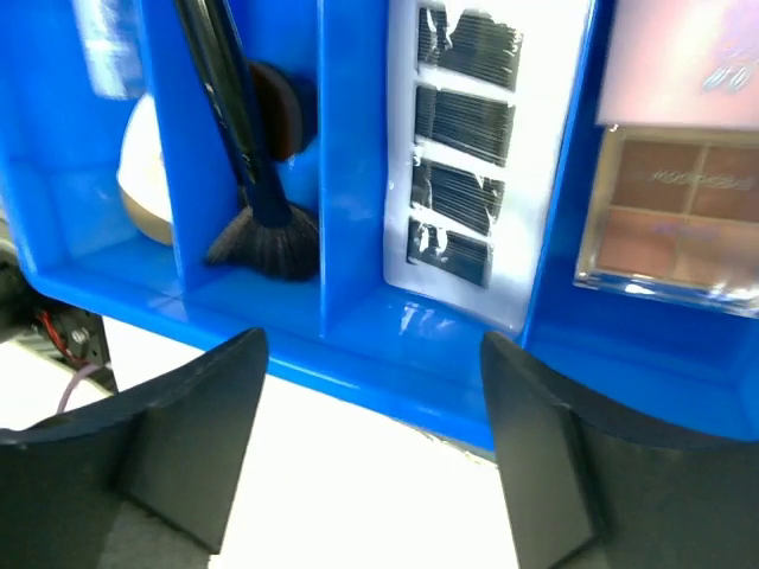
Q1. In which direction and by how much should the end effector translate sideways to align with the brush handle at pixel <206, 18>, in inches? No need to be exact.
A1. 2 inches to the left

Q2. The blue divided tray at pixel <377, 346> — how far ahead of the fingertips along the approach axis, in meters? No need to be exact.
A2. ~0.03 meters

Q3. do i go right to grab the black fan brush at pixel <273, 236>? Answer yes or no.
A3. no

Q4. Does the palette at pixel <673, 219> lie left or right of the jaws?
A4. right

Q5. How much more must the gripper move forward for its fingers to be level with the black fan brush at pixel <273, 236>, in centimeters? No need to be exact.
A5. ~8 centimeters

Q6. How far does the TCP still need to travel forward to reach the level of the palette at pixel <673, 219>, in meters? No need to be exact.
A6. ~0.05 meters

